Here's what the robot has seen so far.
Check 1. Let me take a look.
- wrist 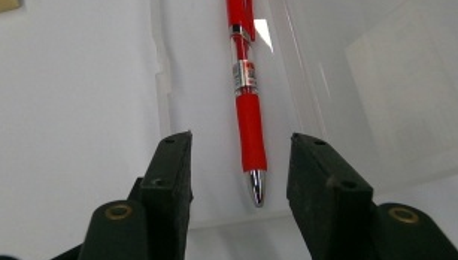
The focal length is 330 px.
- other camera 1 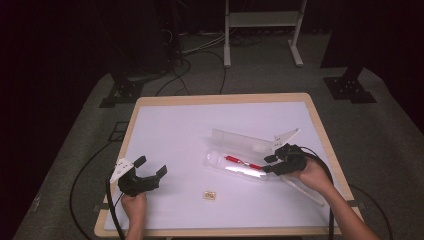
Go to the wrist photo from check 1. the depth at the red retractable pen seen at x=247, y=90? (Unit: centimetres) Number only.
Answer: 16.3
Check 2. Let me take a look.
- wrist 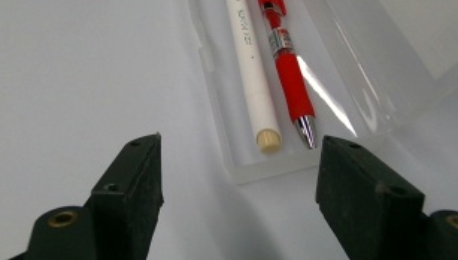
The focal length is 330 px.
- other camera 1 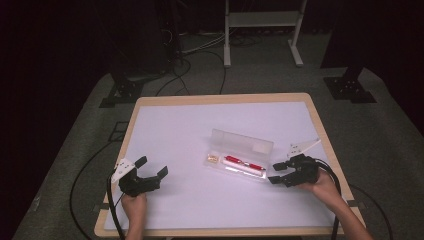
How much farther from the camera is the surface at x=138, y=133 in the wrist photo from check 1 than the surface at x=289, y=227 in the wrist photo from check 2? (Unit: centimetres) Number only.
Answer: 2.4
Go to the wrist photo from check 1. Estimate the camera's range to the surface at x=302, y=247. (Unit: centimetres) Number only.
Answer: 14.9
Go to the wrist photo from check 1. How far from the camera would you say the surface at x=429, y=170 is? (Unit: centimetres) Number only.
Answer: 10.8
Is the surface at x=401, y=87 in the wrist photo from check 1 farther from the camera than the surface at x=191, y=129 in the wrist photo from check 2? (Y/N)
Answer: N
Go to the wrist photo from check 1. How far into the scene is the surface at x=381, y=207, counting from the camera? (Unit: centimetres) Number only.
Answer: 7.2
